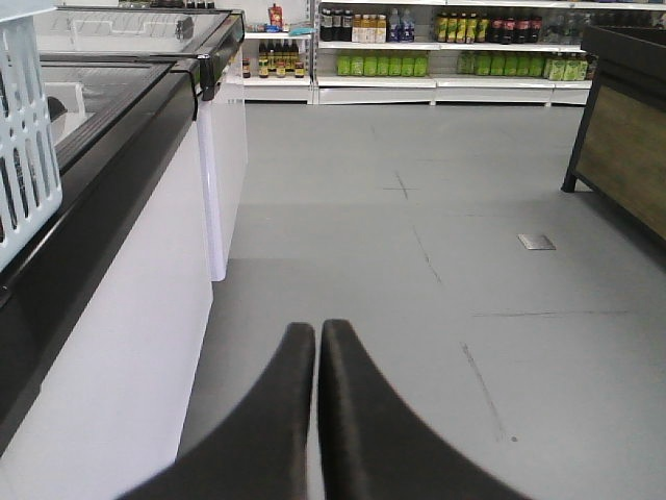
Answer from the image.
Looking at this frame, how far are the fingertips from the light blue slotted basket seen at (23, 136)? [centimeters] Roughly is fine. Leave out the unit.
29
